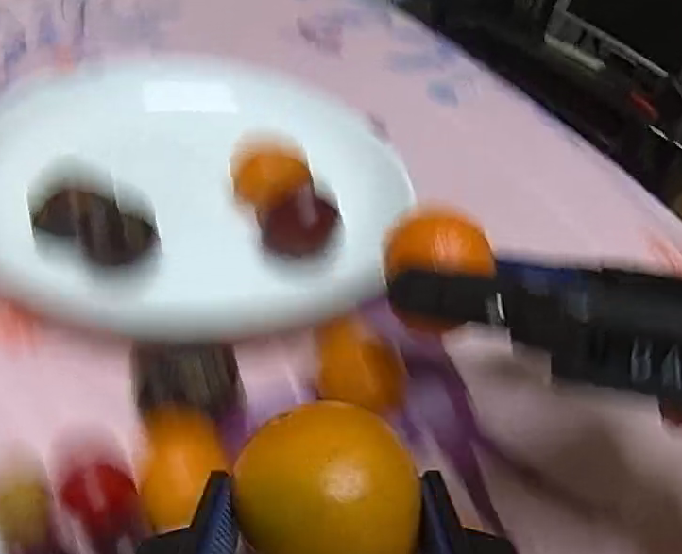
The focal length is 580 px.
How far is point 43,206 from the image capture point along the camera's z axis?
0.813ft

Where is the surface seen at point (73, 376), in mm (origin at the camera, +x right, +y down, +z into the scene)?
(-109, 38, 216)

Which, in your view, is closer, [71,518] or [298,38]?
[71,518]

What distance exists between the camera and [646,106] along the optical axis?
1.007 meters

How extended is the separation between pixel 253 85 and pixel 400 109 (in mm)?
133

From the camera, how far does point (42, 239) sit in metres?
0.255

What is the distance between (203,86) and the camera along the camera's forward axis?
0.392 m

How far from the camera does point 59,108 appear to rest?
33.5cm

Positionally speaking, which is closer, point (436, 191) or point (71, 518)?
point (71, 518)

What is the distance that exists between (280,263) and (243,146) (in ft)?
0.374

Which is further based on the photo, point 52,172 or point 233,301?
point 52,172

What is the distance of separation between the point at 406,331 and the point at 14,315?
185mm

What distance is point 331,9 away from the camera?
65.3 cm

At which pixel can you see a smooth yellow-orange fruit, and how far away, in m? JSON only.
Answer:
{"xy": [330, 499], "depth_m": 0.104}

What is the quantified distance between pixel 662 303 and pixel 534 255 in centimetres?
24.9

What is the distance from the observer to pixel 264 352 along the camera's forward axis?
0.827 feet

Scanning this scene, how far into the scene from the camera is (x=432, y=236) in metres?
0.187

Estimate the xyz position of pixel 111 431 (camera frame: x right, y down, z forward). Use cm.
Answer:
(-8.7, 5.7, 20.3)
